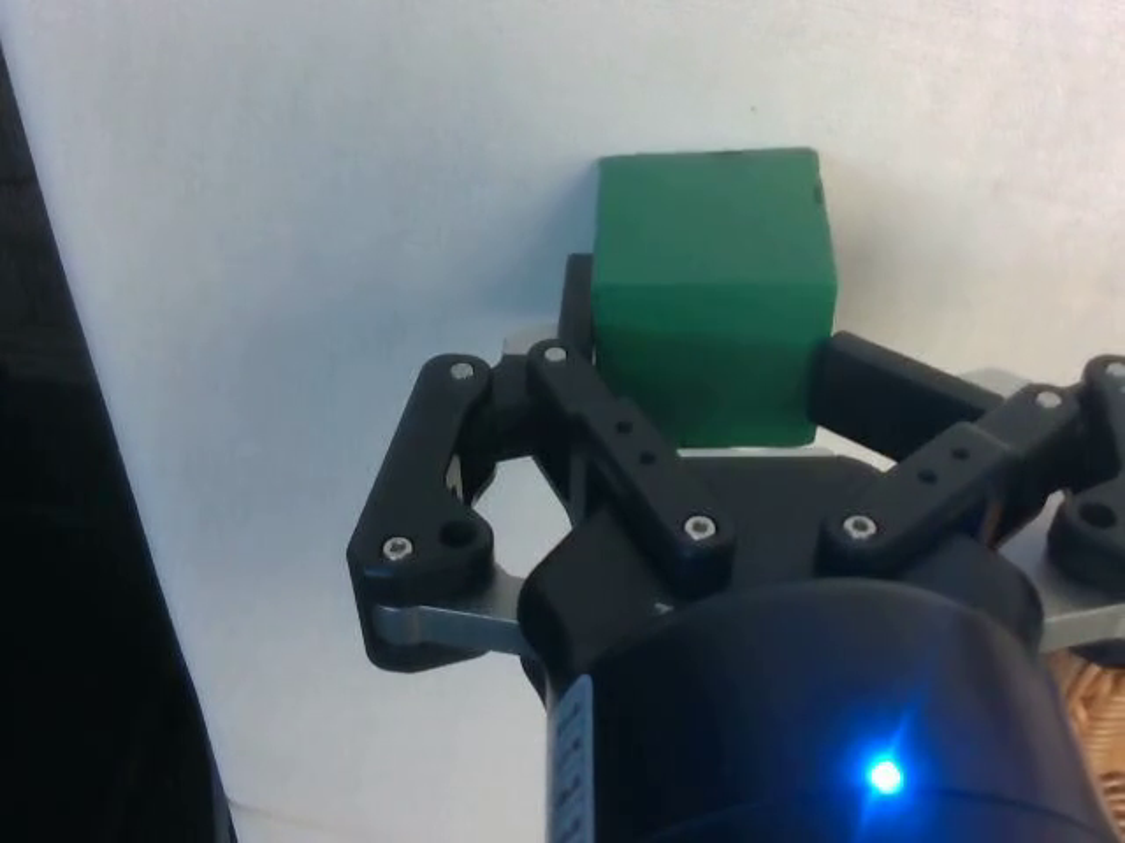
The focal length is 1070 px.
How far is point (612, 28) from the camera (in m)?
0.231
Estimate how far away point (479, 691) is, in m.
0.423
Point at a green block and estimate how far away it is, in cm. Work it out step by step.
Pixel: (747, 332)
Endpoints: (593, 297), (834, 297)
Size in pixels = 834 - 593 = 241 px
True size ≈ 4.6 cm
Depth = focal length * true size / size in pixels = 1070 * 4.6 / 241 = 20.4 cm
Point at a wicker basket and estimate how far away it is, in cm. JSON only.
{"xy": [1092, 689], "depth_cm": 28.6}
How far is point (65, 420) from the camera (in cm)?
134.6
